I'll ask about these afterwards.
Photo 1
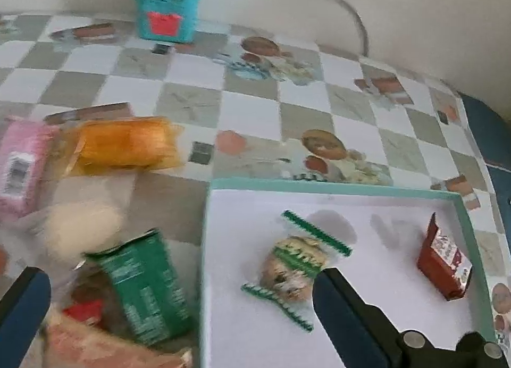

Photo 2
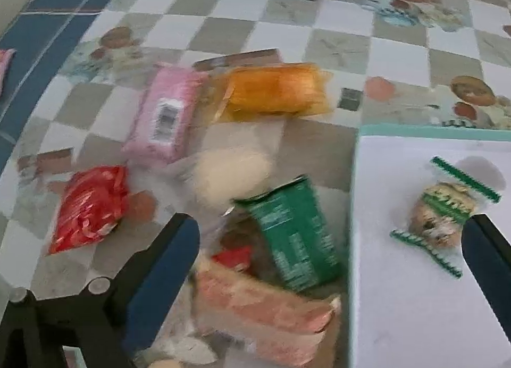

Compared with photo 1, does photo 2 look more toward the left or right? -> left
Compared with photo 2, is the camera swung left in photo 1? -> no
